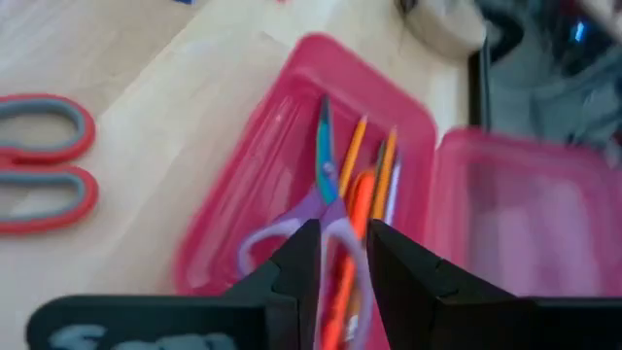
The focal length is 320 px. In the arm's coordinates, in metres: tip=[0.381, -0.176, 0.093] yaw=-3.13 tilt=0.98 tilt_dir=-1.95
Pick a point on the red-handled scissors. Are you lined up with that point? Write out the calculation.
Red-handled scissors: at (31, 166)
Spot straight below the gripper: (247, 280)
Error right in the picture ≈ -0.114 m
Error up in the picture ≈ 0.039 m
Picture right, in the arm's axes = (cos(yaw), sin(yaw)) = (cos(-3.13), sin(-3.13)) = (-1.000, -0.012)
Picture up, in the arm's axes = (-sin(yaw), cos(yaw)) = (0.012, -1.000)
Move = error right · picture right + error up · picture up = -0.114 · (-1.000, -0.012) + 0.039 · (0.012, -1.000) = (0.114, -0.038) m
New position = tip + move = (0.381, -0.176) + (0.114, -0.038) = (0.495, -0.214) m
Distance to move = √(0.114² + (-0.038)²) = 0.120 m
Lined up (within 0.02 m)? 0.120 ≥ 0.02, so no
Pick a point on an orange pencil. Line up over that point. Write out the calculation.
Orange pencil: at (362, 200)
Spot straight below the gripper: (247, 280)
Error right in the picture ≈ 0.073 m
Error up in the picture ≈ 0.060 m
Picture right, in the arm's axes = (cos(yaw), sin(yaw)) = (cos(-3.13), sin(-3.13)) = (-1.000, -0.012)
Picture up, in the arm's axes = (-sin(yaw), cos(yaw)) = (0.012, -1.000)
Move = error right · picture right + error up · picture up = 0.073 · (-1.000, -0.012) + 0.060 · (0.012, -1.000) = (-0.072, -0.061) m
New position = tip + move = (0.381, -0.176) + (-0.072, -0.061) = (0.309, -0.237) m
Distance to move = √((-0.072)² + (-0.061)²) = 0.094 m
Already lined up (within 0.02 m)? 0.094 ≥ 0.02, so no
